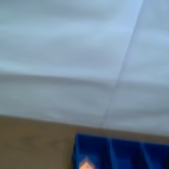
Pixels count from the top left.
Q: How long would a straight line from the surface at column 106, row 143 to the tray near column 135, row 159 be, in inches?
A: About 4.1 inches
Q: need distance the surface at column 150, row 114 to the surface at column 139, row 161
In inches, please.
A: About 7.1 inches
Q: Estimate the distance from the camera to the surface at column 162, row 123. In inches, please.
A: About 27.0 inches
